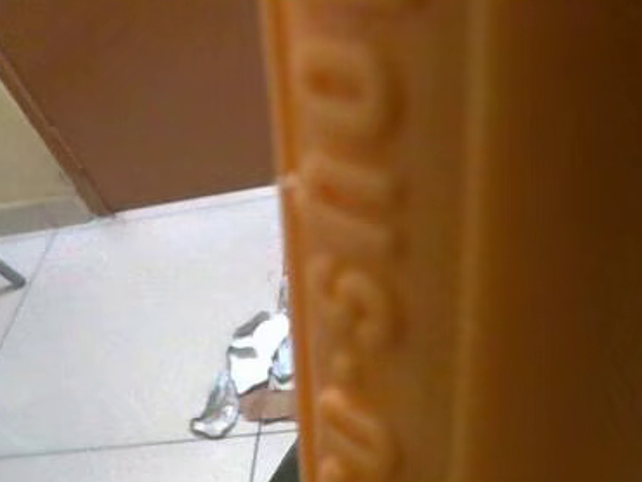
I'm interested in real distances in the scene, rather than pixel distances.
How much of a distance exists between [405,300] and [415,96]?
0.01m

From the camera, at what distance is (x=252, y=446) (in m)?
1.01

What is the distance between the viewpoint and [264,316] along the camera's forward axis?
1167 mm

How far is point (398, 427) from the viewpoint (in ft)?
0.17

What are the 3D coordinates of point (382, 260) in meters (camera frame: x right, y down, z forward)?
(0.004, 0.001, 0.048)

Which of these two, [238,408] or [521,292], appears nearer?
[521,292]

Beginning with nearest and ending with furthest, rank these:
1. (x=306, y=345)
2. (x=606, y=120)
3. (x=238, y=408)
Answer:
(x=606, y=120)
(x=306, y=345)
(x=238, y=408)

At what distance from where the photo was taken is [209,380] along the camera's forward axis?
1119 mm

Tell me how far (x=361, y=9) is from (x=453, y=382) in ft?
0.08

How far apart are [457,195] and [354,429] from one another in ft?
0.07

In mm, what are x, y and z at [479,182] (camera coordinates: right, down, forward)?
(10, -4, 42)

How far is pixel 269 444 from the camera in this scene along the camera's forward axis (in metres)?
1.00

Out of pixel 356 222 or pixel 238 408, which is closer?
pixel 356 222

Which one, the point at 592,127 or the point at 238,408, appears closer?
the point at 592,127

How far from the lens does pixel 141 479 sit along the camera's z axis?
3.359 feet

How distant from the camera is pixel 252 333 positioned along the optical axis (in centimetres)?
114.0

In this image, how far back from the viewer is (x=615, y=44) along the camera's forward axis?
37 millimetres

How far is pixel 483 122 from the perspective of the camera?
0.04 m

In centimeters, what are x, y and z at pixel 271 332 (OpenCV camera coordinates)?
(-7.8, 14.6, 112.9)

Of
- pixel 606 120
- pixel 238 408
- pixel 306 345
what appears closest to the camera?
pixel 606 120

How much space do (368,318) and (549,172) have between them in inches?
0.68

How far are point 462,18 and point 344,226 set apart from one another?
1.6cm
